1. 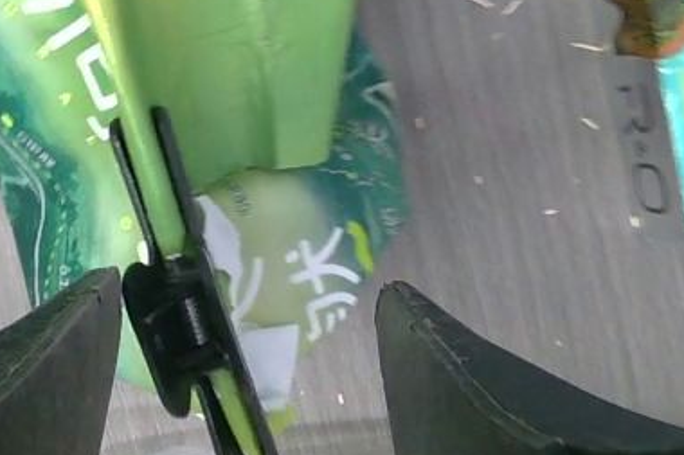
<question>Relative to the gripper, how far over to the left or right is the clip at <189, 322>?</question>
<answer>left by 1.3 cm</answer>
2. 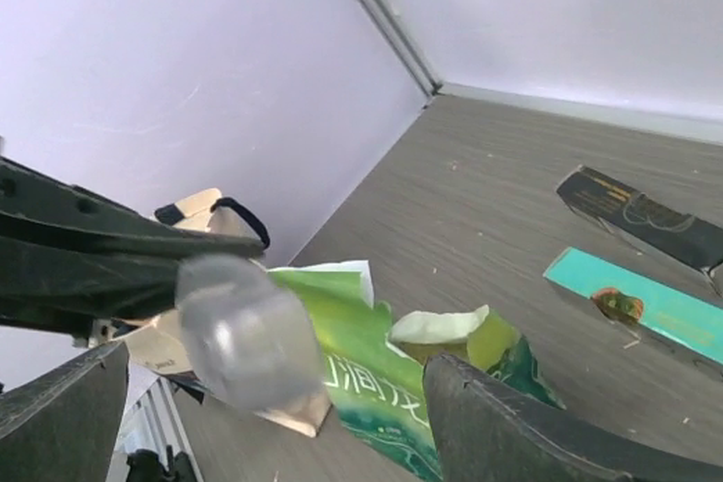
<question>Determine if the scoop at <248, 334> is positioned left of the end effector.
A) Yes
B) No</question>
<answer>A</answer>
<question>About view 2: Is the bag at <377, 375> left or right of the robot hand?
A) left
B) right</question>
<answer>B</answer>
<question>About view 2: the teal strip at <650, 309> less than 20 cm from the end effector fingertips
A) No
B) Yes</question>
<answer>A</answer>
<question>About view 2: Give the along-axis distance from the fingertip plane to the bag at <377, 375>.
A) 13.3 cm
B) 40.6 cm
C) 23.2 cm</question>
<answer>A</answer>
